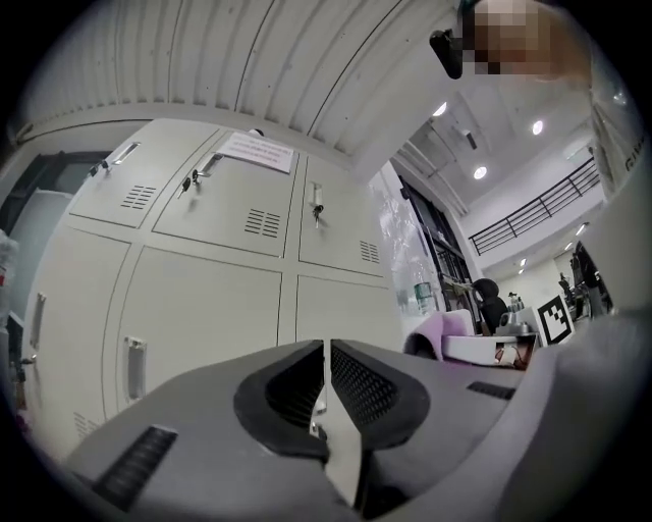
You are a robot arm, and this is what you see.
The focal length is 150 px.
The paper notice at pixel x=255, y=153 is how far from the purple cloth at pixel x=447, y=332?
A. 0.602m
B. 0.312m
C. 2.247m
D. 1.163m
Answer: A. 0.602m
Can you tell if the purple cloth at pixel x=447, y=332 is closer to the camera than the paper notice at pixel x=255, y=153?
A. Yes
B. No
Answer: A. Yes
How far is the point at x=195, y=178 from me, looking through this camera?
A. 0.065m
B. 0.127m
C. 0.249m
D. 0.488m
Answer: C. 0.249m
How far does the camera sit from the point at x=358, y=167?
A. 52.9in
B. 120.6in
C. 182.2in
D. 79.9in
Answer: A. 52.9in
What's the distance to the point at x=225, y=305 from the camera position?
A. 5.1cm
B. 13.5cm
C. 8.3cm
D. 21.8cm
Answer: D. 21.8cm
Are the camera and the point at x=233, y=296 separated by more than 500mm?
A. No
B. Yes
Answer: A. No
